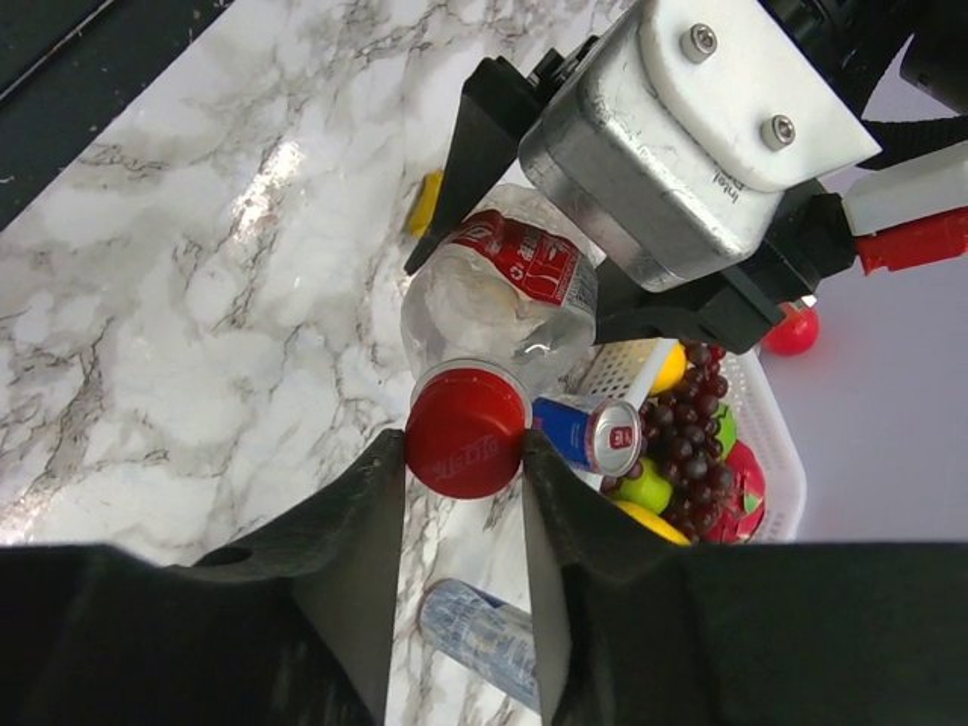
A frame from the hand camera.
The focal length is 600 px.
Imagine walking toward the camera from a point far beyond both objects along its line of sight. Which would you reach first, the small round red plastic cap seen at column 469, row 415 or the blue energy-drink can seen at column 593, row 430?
The blue energy-drink can.

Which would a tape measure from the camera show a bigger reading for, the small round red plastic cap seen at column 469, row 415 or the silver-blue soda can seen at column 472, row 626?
The silver-blue soda can.

